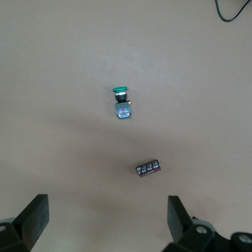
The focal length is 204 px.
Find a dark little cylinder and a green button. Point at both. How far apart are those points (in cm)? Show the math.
Dark little cylinder: at (148, 168), depth ≈ 54.2 cm
Green button: at (122, 101), depth ≈ 52.1 cm
Difference across the image ≈ 19.1 cm
Depth difference = 54.2 − 52.1 = 2.1 cm
Distance = √(difference across the image² + depth difference²) = √(19.1² + 2.1²) = 19.2 cm
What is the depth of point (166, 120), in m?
0.545
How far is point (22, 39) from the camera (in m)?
0.515
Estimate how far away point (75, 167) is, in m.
0.569
